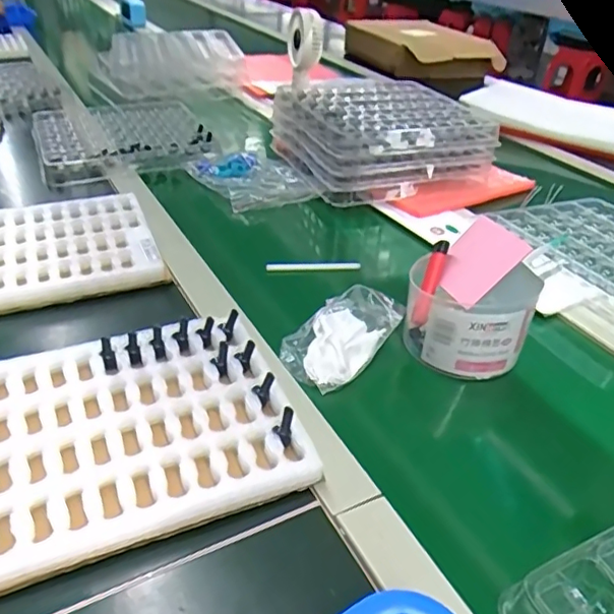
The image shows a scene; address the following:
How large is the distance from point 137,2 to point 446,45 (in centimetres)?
79.3

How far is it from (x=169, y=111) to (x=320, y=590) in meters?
0.814

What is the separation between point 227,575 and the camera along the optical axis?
353mm

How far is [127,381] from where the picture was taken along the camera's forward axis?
44.8 centimetres

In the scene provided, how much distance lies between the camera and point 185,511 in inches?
14.37

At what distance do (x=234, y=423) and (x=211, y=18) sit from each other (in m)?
1.743

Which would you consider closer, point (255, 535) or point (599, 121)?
point (255, 535)

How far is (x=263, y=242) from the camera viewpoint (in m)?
0.813

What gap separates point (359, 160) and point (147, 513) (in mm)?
530

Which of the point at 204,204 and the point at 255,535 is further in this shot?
the point at 204,204

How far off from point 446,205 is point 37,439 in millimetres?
598

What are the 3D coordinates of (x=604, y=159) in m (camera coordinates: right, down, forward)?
(0.502, -0.250, 0.981)

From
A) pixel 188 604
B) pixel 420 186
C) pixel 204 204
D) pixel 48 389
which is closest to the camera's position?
pixel 188 604

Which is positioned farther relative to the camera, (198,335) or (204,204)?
(204,204)

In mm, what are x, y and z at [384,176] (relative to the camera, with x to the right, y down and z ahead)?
(103, -173, 768)

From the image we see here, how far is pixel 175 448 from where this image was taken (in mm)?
396

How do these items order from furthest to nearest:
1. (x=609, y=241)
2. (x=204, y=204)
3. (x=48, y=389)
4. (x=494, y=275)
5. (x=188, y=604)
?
(x=204, y=204) > (x=609, y=241) > (x=494, y=275) > (x=48, y=389) > (x=188, y=604)

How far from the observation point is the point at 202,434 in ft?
1.343

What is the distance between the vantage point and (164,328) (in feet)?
1.622

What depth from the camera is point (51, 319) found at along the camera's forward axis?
0.558 meters

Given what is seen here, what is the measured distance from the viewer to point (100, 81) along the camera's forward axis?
103.5cm

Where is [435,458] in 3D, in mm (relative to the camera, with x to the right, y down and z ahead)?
(131, 155, 592)

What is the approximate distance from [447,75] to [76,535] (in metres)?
1.324
